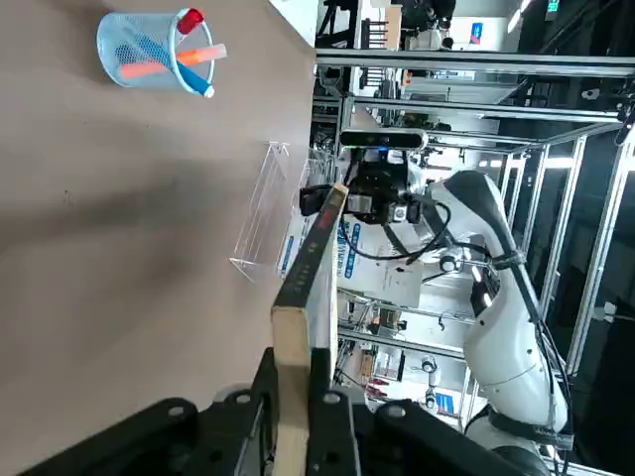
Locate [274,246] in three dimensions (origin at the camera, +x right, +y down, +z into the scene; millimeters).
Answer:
(-126, 8, 1084)

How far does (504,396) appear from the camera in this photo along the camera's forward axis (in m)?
0.573

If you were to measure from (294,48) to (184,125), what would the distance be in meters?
0.541

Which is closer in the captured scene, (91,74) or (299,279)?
(299,279)

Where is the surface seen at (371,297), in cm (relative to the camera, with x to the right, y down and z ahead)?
(11.5, 11.8, 85.2)

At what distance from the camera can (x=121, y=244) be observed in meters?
0.509

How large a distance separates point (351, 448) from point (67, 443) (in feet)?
1.784

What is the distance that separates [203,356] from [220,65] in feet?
1.821

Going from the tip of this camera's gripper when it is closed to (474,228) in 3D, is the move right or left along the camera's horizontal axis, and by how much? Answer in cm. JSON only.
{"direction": "right", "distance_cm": 24.6}

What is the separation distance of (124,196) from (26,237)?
0.139m

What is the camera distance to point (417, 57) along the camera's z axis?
1.048 metres

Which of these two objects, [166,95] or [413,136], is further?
[166,95]

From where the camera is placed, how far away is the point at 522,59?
3.200 ft

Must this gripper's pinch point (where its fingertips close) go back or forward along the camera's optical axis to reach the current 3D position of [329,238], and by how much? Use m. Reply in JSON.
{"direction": "forward", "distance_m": 0.029}

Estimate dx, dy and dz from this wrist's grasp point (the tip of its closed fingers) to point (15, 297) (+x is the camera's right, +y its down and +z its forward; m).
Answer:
(-0.294, 0.004, 0.224)

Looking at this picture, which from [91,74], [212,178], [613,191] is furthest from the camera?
[613,191]

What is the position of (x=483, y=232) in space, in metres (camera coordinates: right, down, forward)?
(0.252, -0.017, 0.587)

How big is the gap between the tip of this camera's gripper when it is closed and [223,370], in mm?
785

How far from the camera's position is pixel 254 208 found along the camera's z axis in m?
0.909

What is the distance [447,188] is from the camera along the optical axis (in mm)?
595

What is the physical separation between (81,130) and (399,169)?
38.4cm

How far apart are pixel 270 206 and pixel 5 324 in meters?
0.679

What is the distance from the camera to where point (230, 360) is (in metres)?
0.903

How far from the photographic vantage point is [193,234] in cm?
67.6

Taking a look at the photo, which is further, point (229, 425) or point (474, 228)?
point (474, 228)

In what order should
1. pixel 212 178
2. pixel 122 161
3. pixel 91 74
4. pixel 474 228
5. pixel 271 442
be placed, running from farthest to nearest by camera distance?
1. pixel 212 178
2. pixel 474 228
3. pixel 122 161
4. pixel 91 74
5. pixel 271 442

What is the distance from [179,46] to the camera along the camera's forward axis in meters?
0.462
